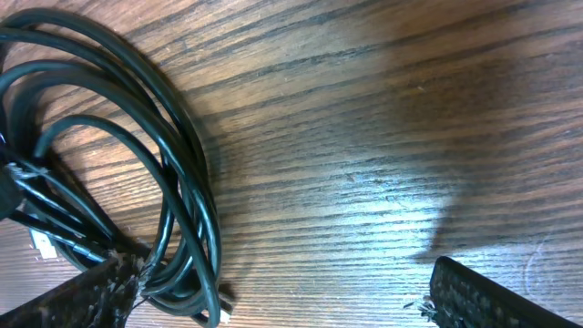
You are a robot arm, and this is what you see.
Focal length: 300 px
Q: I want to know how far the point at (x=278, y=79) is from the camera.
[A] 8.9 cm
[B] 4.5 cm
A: [A]
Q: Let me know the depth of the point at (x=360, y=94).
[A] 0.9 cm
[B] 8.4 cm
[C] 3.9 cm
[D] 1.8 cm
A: [B]
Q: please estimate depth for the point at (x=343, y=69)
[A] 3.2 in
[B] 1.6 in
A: [A]
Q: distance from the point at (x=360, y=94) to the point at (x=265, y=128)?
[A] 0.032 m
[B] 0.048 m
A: [A]
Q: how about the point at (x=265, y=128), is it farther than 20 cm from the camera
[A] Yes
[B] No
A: [B]
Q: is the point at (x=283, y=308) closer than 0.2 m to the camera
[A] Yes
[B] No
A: [A]
